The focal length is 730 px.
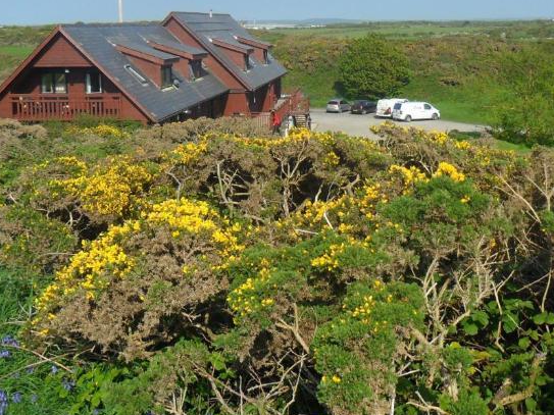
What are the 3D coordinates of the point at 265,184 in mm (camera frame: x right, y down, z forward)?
(-114, -255, 7962)

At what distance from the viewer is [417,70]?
71.9 meters

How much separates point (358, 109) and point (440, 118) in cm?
650

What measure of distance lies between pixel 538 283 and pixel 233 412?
9.62 ft

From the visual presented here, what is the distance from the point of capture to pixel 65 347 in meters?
6.63

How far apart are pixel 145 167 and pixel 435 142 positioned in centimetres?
330

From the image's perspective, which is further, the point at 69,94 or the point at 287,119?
the point at 287,119

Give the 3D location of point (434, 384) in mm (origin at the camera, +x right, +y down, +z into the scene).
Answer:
(1099, 1245, 5019)

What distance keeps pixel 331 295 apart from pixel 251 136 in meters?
5.66

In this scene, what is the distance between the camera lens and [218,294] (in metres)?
5.89

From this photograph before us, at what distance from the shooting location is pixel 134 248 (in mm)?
6312

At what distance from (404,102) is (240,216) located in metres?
46.6

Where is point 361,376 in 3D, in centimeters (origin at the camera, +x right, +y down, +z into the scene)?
(47, 94, 401)

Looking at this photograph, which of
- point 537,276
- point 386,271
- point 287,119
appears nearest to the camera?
point 386,271

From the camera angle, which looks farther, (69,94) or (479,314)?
(69,94)

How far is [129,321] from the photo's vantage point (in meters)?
5.83

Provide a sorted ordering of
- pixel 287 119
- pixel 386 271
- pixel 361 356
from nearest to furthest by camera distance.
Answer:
pixel 361 356
pixel 386 271
pixel 287 119

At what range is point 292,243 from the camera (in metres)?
6.45

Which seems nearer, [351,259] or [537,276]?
[351,259]

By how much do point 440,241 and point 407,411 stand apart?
1.18 m

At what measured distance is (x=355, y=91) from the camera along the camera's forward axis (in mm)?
65414

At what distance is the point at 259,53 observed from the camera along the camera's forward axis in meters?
48.7

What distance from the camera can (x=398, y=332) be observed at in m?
4.46
